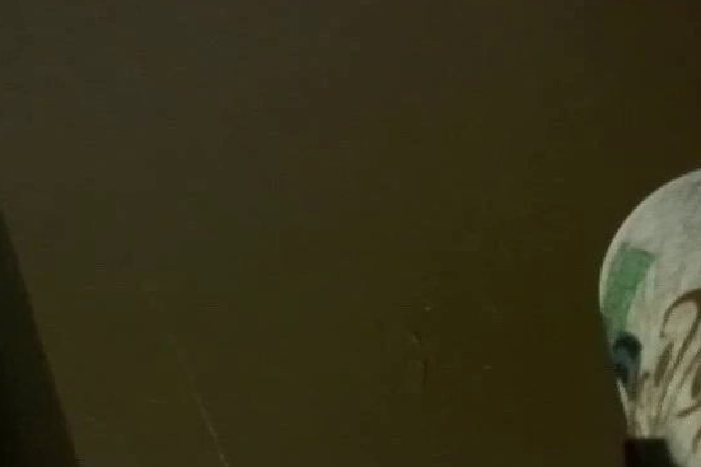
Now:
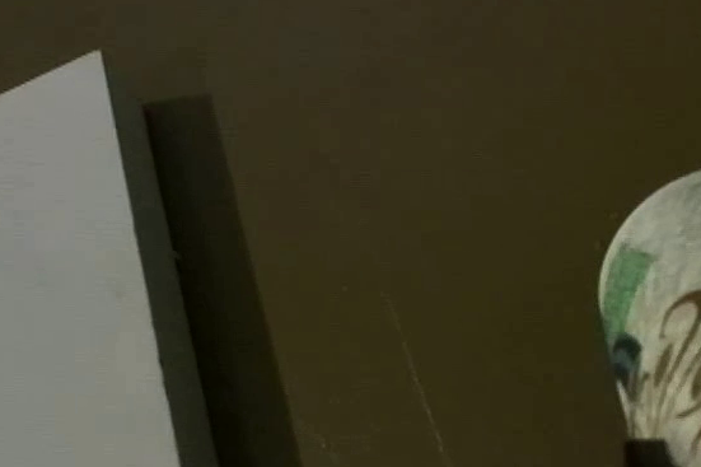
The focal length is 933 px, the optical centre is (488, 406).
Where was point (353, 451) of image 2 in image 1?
out of view
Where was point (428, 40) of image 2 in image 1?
[228, 145]
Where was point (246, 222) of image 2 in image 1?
[44, 338]
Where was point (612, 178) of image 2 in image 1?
[420, 273]
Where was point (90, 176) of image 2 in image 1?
out of view
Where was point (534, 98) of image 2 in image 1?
[339, 198]
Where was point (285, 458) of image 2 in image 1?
out of view
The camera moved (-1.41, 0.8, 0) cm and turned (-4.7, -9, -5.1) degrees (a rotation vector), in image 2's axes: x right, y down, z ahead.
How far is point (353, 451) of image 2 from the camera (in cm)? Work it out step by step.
In image 1: out of view, so can't triangulate
Estimated depth ≈ 41.9 cm
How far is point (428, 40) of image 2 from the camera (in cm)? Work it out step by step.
In image 1: (228, 145)
Lens distortion: small
With the camera's turn undone = (228, 145) rotated by (4.7, 9, 5.1) degrees = (403, 53)
Disparity in x = 403 − 428 = -25 px
Pixels from centre = 403 − 488 = -85 px
Depth = (focal length × move right − pixels from centre × move ahead) ÷ disparity = (933 × (-1.41) − (-85) × 0) ÷ (-25) = (-1315.53 − 0) ÷ (-25) = -1315.53 ÷ (-25) = 52.6 cm
